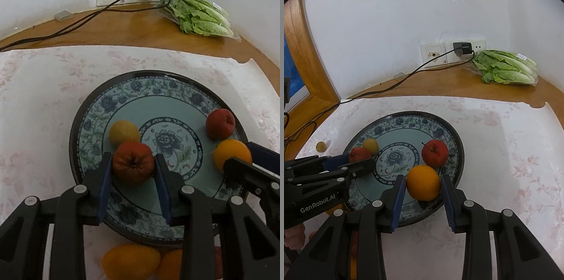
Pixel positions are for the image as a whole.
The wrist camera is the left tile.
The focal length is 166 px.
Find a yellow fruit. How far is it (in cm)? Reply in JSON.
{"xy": [123, 133], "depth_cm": 12.7}
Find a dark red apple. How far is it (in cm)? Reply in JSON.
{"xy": [133, 166], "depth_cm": 10.5}
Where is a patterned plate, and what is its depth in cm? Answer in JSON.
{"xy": [117, 90], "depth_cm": 16.6}
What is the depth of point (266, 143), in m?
0.170
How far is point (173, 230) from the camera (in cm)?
9.7
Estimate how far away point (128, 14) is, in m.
0.345
